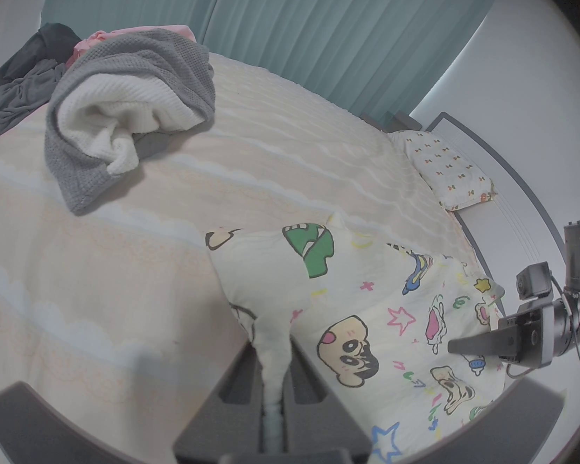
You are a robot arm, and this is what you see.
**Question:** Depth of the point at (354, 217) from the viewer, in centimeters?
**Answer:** 21.3

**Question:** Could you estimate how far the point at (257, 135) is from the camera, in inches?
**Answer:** 8.9

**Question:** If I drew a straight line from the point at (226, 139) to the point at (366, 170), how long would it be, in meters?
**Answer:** 0.272

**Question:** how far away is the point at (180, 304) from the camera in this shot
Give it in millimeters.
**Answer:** 81

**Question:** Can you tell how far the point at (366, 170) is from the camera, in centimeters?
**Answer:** 34.2

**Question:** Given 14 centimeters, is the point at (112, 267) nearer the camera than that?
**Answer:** Yes

